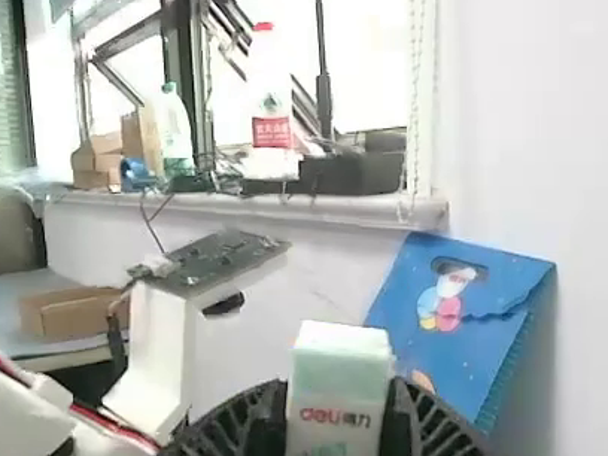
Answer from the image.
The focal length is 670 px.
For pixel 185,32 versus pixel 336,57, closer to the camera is pixel 336,57.
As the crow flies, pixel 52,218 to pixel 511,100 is 6.5 feet.
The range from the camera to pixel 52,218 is 7.6 feet.
